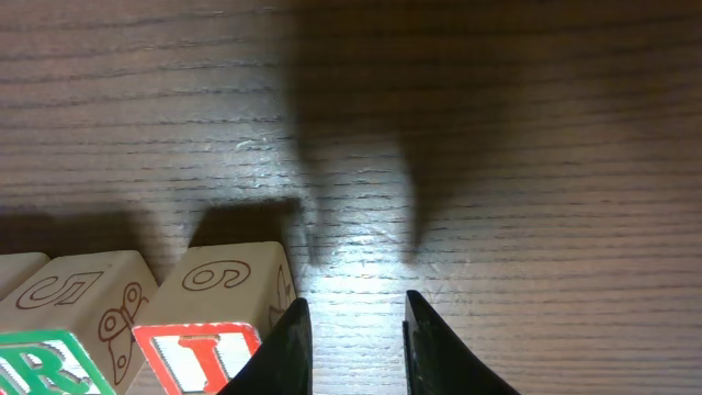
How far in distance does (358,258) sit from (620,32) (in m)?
0.081

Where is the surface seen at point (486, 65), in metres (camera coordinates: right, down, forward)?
(0.031, -0.029, 0.078)

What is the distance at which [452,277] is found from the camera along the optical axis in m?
0.106

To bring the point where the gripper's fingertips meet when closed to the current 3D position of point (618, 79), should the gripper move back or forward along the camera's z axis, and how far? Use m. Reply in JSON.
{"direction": "back", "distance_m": 0.017}

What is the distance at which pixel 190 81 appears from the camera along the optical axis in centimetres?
8.3

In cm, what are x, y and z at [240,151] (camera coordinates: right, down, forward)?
(-2.7, -1.1, 9.0)

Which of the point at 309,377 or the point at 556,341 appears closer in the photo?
the point at 309,377

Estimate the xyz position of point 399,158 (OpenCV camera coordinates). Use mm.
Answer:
(13, -9, 89)

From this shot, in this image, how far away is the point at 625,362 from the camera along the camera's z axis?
0.119 meters

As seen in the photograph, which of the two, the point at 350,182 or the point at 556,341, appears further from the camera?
the point at 556,341

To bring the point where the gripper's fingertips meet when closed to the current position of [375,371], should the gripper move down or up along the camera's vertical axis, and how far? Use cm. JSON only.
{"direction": "down", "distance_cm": 2.8}

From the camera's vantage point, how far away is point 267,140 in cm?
8.9

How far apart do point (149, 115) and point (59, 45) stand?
0.076ft

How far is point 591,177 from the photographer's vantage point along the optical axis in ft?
0.292

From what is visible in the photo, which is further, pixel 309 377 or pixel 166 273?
pixel 166 273

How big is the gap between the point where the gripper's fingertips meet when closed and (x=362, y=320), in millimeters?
23

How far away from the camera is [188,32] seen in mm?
78

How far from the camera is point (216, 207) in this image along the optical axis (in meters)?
0.099

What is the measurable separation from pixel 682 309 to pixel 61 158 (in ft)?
0.604

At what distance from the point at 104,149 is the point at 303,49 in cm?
5.9

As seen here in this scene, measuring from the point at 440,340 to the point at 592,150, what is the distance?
2.35 inches

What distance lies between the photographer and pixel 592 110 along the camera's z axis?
0.081 m

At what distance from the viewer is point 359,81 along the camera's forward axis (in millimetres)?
81

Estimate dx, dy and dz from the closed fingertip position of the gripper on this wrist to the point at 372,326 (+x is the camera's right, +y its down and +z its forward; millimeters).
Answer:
(8, 8, 22)

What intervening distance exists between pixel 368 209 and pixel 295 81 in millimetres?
38
